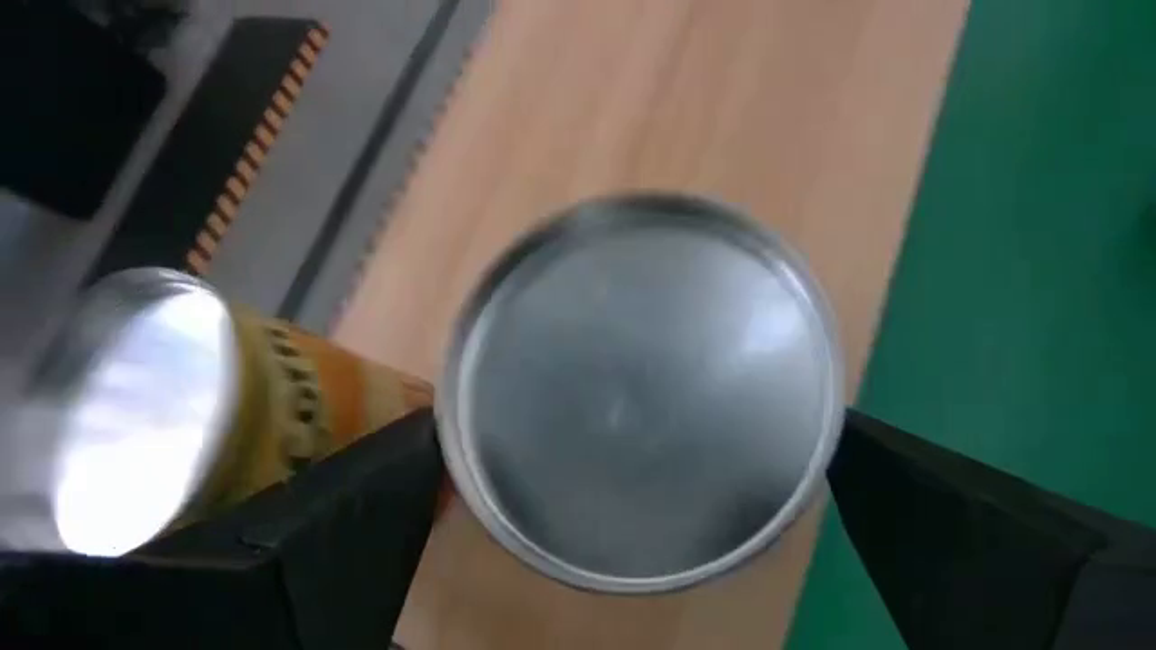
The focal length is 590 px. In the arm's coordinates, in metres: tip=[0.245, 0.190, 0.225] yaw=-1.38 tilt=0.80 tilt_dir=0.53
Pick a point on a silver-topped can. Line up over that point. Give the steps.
Silver-topped can: pixel (643, 390)
Going straight down, the gripper lands at: (637, 432)
Offset right in the picture ≈ 0.005 m
Offset up in the picture ≈ 0.003 m
Picture right, in the arm's axes = (cos(yaw), sin(yaw)) = (cos(-1.38), sin(-1.38)) = (0.190, -0.982)
Picture up, in the arm's axes = (-sin(yaw), cos(yaw)) = (0.982, 0.190)
Move = offset right × picture right + offset up × picture up = 0.005 × (0.190, -0.982) + 0.003 × (0.982, 0.190) = (0.004, -0.004) m
Target = tip + move = (0.245, 0.190) + (0.004, -0.004) = (0.249, 0.186) m
Length of the move = √(0.004² + (-0.004)²) = 0.006 m
Lined up before the move (within 0.02 m)? 0.006 < 0.02, so yes
